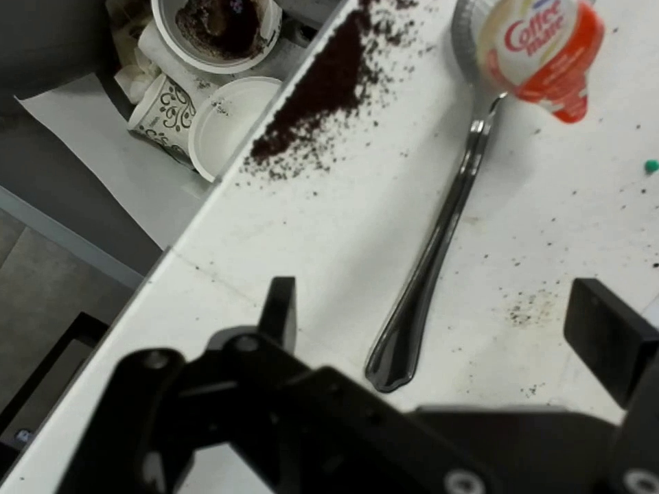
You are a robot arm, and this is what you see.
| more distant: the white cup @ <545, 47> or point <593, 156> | point <593, 156> |
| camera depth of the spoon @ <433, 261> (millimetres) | 201 |
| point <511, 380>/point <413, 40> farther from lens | point <511, 380> |
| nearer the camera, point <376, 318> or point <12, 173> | point <376, 318> |
